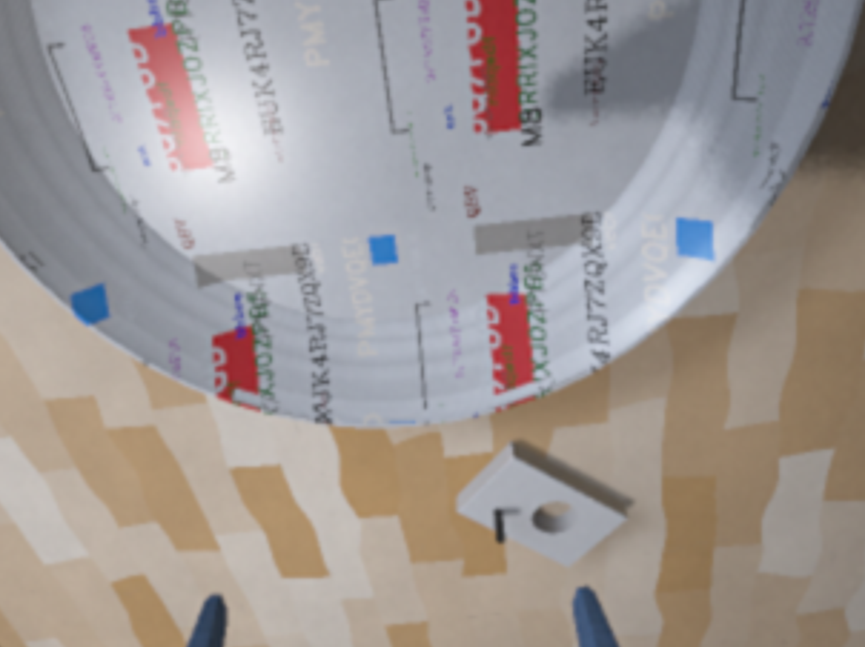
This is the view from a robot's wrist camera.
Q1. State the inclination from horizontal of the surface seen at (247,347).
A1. 37°

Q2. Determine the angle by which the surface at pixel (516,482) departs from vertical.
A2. 89°

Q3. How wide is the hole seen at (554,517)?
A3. 2.0 centimetres

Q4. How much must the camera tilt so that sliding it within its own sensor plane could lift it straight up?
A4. 59°

